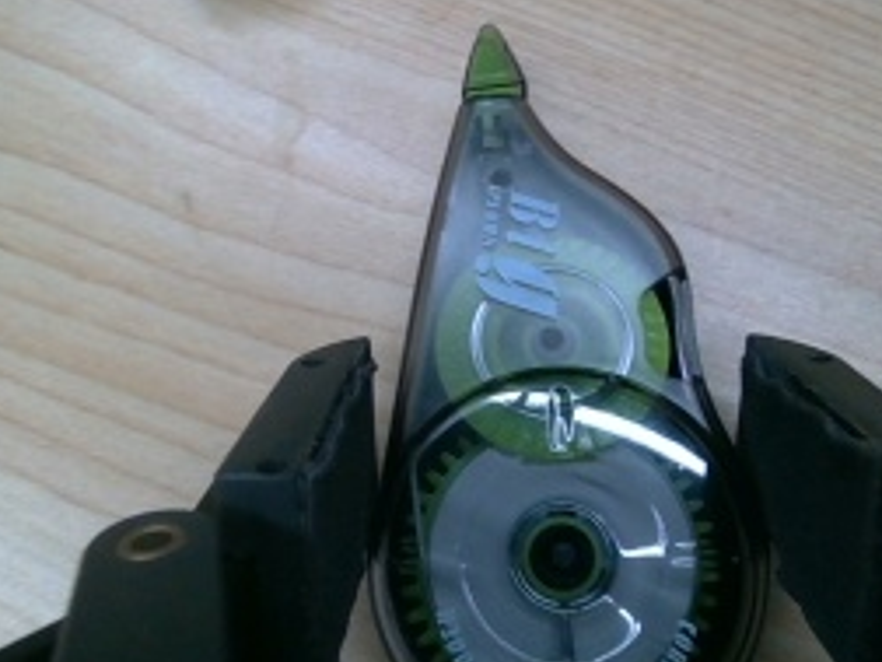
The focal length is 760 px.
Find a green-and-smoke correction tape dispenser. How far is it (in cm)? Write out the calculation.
Position in the image: (568, 590)
Endpoints: (400, 380), (716, 418)
Size in pixels = sqrt((716 - 400)**2 + (418 - 380)**2) = 318 px
Real size ~ 3.7 cm
Distance = focal length * real size / size in pixels = 760 * 3.7 / 318 = 8.8 cm
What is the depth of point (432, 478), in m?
0.084
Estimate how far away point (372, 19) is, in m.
0.130
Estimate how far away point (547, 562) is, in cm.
8.2
